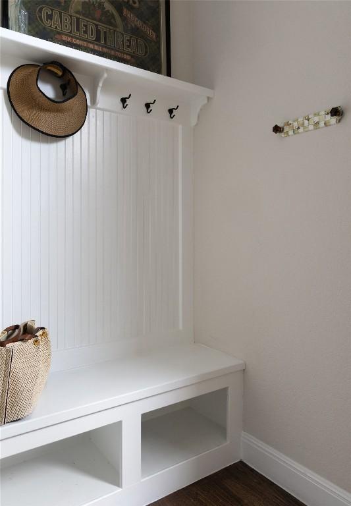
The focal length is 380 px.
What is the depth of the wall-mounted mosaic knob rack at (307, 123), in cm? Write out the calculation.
Edge pixels: (275, 134), (344, 112)
Actual size ≈ 29.4 cm
Size in the image = √((344 - 275)² + (134 - 112)²) = 72 px
Distance = focal length × actual size / size in the image = 380 × 29.4 / 72 = 155.2 cm
